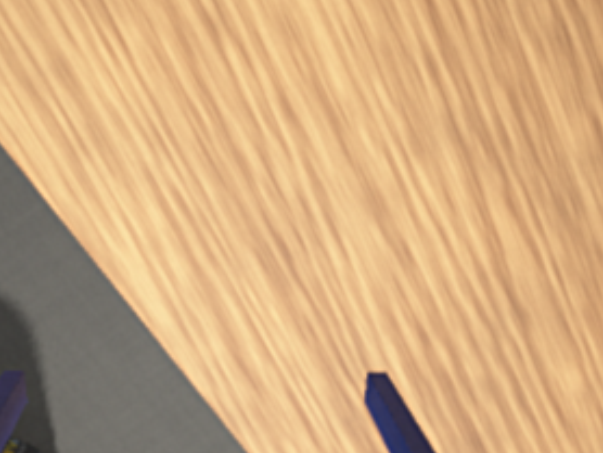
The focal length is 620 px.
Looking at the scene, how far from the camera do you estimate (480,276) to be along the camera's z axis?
0.317 meters

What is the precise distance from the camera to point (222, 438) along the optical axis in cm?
32.3

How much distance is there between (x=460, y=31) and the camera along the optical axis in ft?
0.935

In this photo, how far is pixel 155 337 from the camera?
303 mm

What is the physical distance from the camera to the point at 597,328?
0.333 meters

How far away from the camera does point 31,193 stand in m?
0.276

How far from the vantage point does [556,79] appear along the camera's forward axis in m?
0.296

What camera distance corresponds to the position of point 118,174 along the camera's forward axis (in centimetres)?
28.0
